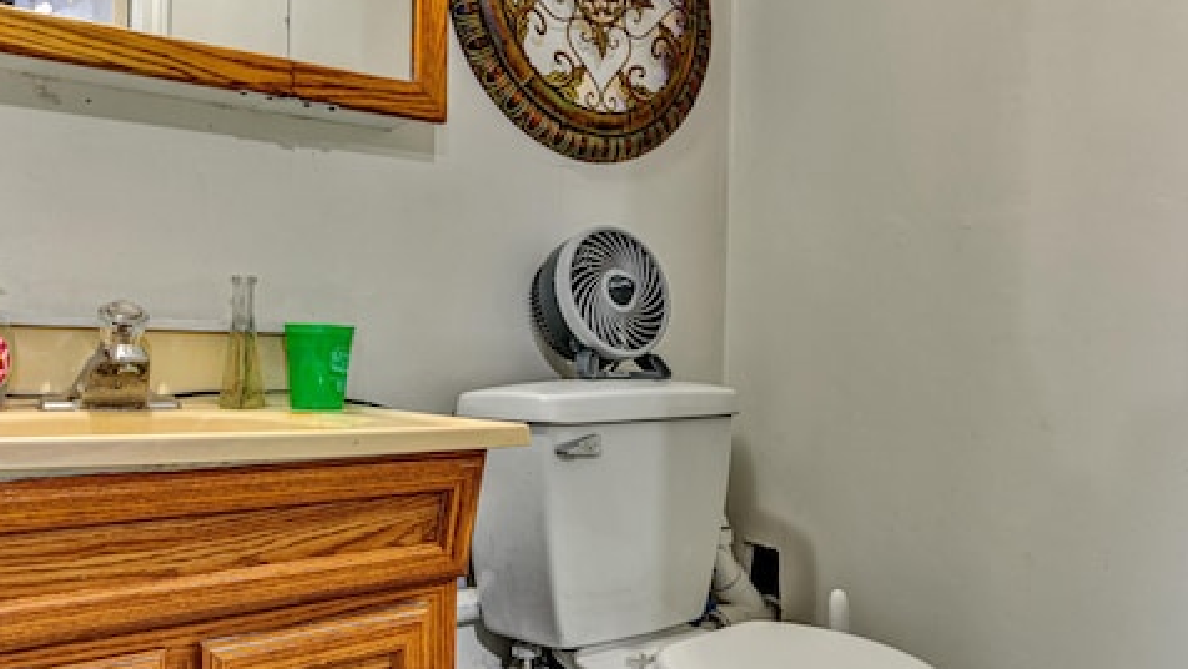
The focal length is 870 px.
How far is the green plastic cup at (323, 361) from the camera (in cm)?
114.4
